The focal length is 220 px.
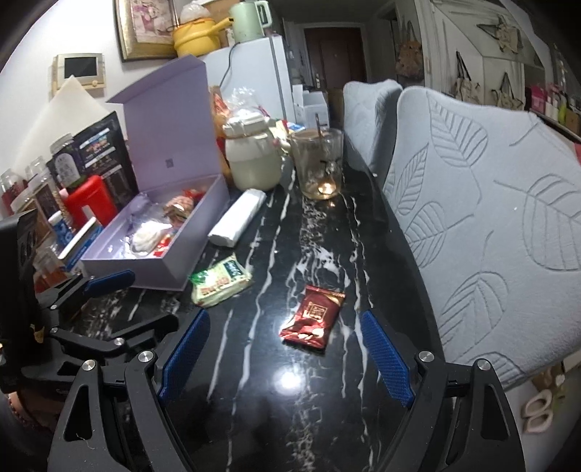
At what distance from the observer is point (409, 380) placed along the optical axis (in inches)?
2.51

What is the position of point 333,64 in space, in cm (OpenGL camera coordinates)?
(75.0, 291.6, -261.4)

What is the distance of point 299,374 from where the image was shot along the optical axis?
0.168 meters

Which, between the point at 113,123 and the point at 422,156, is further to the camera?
the point at 113,123

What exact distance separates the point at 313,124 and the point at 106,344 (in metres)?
0.826

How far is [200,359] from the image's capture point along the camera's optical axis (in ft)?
0.615

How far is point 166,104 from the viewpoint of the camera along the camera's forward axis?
31.3 centimetres

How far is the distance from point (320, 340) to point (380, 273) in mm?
107

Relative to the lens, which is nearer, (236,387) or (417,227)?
(236,387)

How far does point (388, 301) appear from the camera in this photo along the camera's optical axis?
0.208 metres

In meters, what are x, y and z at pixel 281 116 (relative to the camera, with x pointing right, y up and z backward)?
(-0.022, 0.611, -0.913)

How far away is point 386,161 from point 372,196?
187 mm

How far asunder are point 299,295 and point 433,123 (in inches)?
12.52

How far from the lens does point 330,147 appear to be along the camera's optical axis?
304 mm

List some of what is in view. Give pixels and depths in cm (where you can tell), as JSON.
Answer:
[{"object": "red container", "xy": [87, 203]}, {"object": "box", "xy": [189, 236], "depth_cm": 27.6}, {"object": "brown snack packet", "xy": [314, 318], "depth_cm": 19.6}]

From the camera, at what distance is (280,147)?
0.383 meters

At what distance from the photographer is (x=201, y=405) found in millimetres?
151

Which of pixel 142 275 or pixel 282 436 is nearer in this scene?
pixel 282 436
